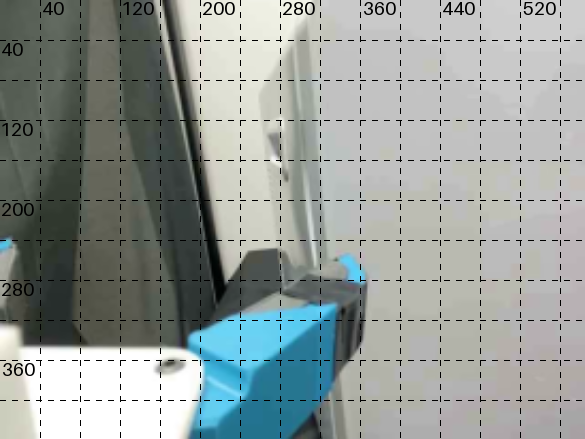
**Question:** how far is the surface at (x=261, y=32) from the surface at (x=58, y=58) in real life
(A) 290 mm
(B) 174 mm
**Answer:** (A) 290 mm

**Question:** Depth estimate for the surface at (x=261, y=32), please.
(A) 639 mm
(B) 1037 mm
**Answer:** (A) 639 mm

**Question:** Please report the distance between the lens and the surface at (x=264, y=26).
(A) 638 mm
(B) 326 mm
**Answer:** (A) 638 mm

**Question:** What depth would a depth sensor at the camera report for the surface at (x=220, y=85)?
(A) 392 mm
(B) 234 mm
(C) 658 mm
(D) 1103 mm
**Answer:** (C) 658 mm

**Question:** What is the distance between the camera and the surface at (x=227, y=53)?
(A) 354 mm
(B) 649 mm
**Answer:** (B) 649 mm

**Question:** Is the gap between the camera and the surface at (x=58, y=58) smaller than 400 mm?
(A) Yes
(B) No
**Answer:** (B) No

